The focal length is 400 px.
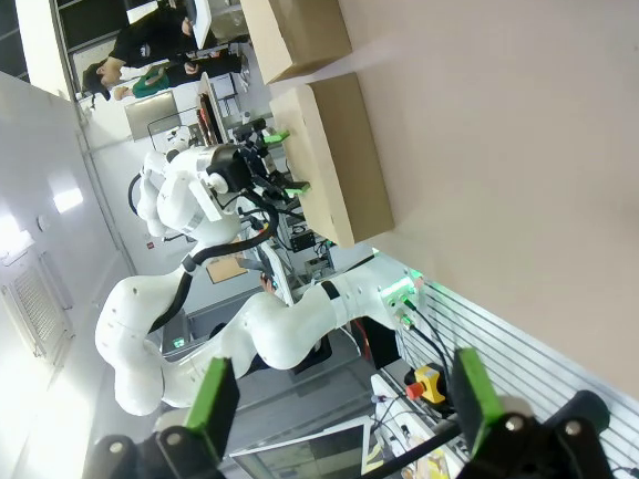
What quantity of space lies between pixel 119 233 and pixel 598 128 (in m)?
6.064

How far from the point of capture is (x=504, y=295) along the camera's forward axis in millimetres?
399

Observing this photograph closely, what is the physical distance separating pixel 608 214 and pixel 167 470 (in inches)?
12.14

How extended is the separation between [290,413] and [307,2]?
4.217 m

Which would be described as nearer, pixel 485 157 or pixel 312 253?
pixel 485 157

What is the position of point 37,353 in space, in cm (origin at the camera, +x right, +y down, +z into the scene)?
(-195.6, 76.5, 219.2)

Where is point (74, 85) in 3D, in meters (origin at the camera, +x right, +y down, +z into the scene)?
(-3.485, -2.232, 4.666)

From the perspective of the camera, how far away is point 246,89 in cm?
477.5

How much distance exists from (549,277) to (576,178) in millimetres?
103

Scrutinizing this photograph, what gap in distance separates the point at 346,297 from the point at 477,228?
1.620ft

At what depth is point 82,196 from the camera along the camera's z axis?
4.360m

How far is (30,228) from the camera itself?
2733 mm

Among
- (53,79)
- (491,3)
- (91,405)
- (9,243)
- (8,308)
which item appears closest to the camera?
(491,3)

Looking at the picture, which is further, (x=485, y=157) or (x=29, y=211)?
(x=29, y=211)

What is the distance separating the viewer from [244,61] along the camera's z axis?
14.454ft

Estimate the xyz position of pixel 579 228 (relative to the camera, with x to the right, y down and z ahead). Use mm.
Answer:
(209, -11, 273)

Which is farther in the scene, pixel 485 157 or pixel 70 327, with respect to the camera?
pixel 70 327

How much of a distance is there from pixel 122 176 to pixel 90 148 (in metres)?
0.652

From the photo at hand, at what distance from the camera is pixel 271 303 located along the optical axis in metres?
0.837

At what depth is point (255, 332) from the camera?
31.71 inches

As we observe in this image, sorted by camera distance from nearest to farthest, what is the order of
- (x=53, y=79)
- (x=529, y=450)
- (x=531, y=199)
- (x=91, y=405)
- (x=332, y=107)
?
(x=529, y=450) → (x=531, y=199) → (x=332, y=107) → (x=91, y=405) → (x=53, y=79)

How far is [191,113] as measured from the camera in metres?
5.345

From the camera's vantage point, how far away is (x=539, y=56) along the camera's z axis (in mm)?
249
